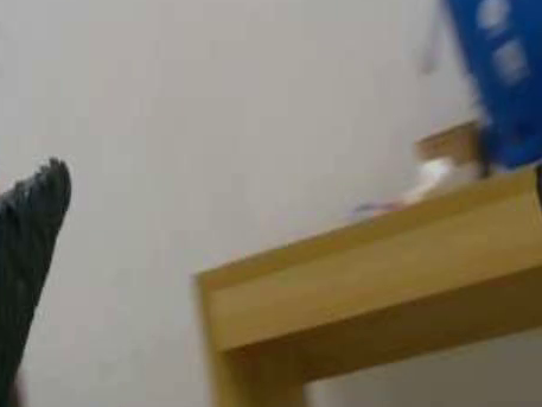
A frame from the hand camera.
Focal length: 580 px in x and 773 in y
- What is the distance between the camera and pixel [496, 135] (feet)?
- About 2.9 ft.
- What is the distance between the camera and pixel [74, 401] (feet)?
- About 5.3 ft.
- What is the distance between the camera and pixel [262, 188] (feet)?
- About 4.7 ft.
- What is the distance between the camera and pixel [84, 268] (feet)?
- About 5.4 ft.
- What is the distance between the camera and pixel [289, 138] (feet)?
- About 4.6 ft.
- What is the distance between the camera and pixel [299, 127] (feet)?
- About 4.6 ft.
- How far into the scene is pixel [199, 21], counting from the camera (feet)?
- About 5.0 ft.
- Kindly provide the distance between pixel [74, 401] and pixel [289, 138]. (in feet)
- About 2.7 ft.
